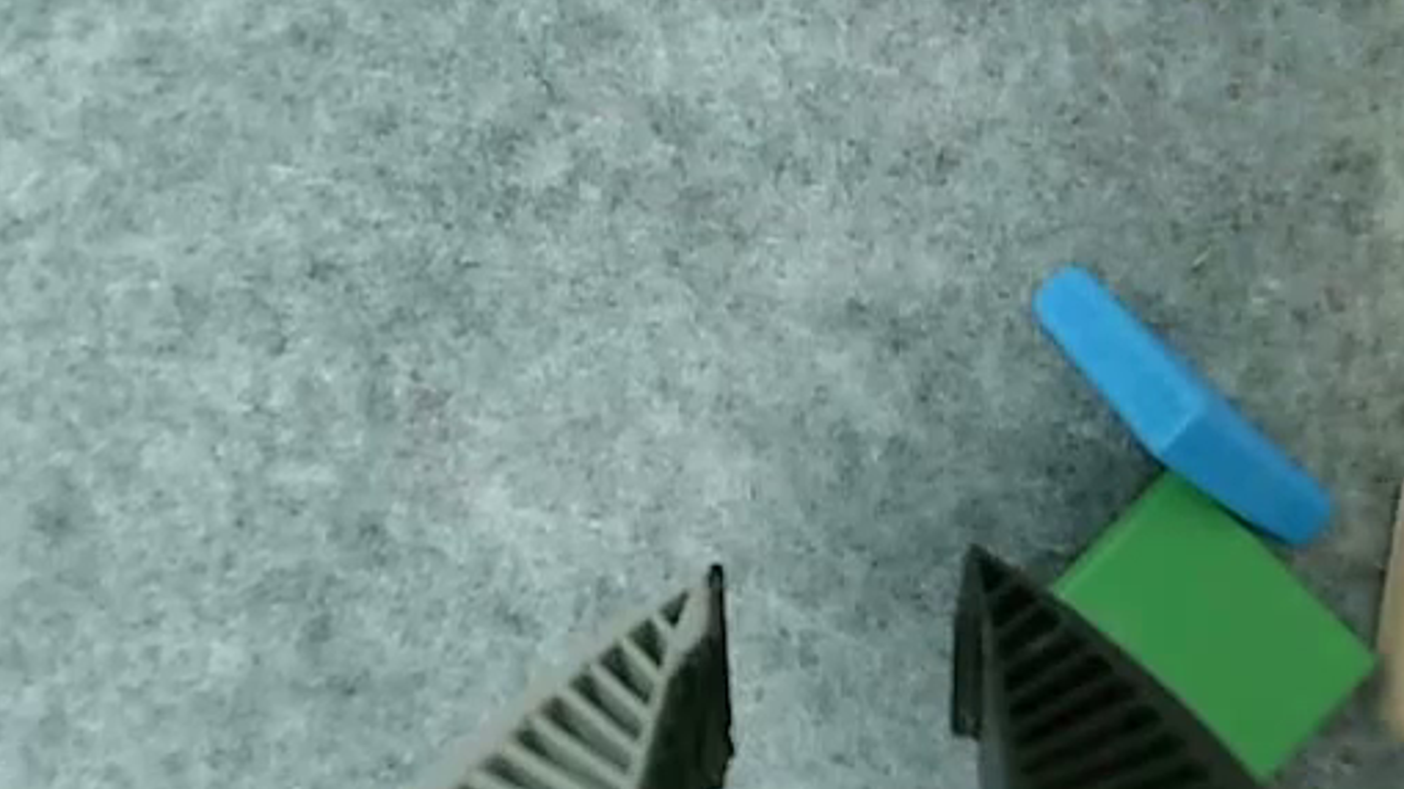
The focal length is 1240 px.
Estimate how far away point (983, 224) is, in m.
0.17
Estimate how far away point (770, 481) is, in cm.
16.9
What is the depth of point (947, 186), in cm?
17.4
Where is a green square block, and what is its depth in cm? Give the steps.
Pixel: (1173, 583)
Edge pixels: (1112, 525), (1324, 718)
Span in pixels = sqrt((1324 - 1112)**2 + (718 - 525)**2) = 287 px
Real span ~ 3.6 cm
Distance from the camera = focal length * real span / span in pixels = 1240 * 3.6 / 287 = 15.6 cm
